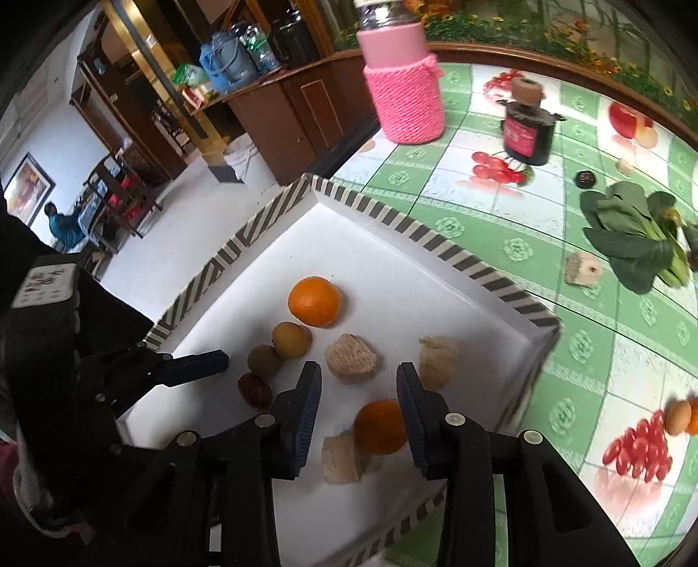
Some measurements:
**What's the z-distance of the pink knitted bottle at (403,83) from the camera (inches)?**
Its depth is about 7.8 in.

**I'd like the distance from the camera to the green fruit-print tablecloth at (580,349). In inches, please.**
Around 5.2 in.

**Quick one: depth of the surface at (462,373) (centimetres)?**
Somewhere near 14.9 cm.

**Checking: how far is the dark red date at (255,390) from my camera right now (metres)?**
The dark red date at (255,390) sits about 0.162 m away.

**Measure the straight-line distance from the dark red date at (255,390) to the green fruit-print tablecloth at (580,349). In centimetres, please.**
The distance is about 22.1 cm.

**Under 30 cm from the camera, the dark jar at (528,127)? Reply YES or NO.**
YES

